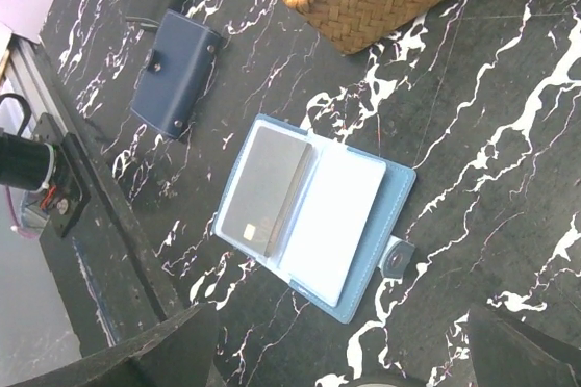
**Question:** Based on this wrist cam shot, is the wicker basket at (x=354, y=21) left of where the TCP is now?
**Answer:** No.

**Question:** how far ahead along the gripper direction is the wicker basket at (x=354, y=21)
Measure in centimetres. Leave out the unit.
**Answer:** 20.9

